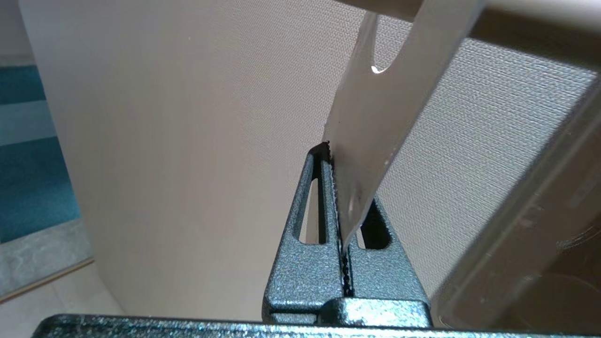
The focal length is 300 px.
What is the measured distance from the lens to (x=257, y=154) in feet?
0.81

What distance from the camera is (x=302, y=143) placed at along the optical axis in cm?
21.1

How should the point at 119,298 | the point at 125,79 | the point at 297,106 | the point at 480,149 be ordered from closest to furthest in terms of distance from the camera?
the point at 480,149 → the point at 297,106 → the point at 125,79 → the point at 119,298

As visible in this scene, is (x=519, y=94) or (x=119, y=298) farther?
(x=119, y=298)

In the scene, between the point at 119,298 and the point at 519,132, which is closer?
the point at 519,132

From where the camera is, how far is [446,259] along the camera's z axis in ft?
0.54

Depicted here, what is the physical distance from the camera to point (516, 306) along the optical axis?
0.459 feet

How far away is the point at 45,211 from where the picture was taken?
1193 mm

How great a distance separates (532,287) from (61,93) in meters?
0.78

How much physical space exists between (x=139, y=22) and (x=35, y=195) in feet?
4.38

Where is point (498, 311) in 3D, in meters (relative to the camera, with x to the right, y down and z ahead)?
(0.098, 0.069, 0.147)

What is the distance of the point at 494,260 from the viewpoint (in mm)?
144

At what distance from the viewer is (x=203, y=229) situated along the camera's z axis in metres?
0.36

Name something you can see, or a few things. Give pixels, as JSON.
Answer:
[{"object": "sign", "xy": [380, 118]}]

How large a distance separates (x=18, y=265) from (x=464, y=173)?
4.400 feet

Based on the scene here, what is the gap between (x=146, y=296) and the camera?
2.146 feet

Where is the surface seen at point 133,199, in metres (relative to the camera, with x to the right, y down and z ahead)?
(-0.276, 0.047, 0.505)

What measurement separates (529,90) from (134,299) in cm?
87.9
